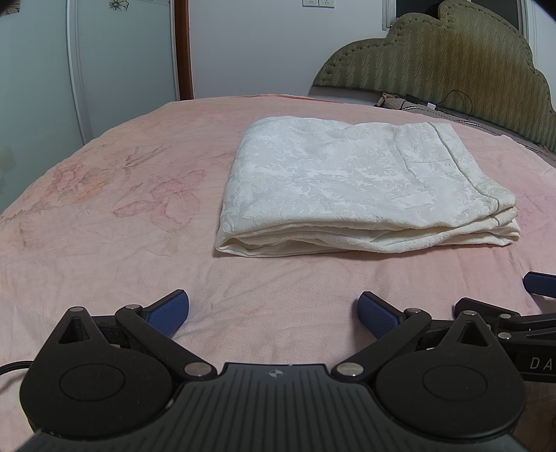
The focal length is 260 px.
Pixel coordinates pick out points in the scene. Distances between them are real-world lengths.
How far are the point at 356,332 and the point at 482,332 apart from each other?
7.3cm

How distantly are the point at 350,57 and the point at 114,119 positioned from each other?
115.2 centimetres

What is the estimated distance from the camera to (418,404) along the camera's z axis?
44 millimetres

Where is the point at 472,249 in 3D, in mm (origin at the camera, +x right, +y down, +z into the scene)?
(176, 12, 185)

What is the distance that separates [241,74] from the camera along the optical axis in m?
1.239

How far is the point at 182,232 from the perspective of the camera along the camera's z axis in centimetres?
19.0

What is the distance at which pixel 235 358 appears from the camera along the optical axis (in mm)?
117

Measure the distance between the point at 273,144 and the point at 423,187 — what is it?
15.4 cm

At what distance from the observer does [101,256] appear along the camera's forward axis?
0.161 m

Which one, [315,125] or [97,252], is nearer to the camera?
[97,252]

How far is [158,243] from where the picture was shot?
0.586 ft

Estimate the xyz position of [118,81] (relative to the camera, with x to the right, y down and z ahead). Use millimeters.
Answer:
(-624, -608, 753)

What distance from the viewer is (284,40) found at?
1089mm

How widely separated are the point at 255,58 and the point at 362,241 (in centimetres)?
139.9

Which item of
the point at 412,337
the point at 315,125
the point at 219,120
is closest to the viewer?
the point at 412,337

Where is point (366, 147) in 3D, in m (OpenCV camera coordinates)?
(0.103, -0.100, 0.271)

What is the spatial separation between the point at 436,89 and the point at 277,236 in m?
1.476

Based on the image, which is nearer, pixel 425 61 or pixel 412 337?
pixel 412 337

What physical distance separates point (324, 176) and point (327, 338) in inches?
5.35

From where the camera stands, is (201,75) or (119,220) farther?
(201,75)

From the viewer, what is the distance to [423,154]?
25.9 cm

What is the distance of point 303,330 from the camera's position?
13.2cm

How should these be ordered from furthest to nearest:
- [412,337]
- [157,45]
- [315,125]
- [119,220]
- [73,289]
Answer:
[157,45] > [315,125] > [119,220] > [73,289] > [412,337]
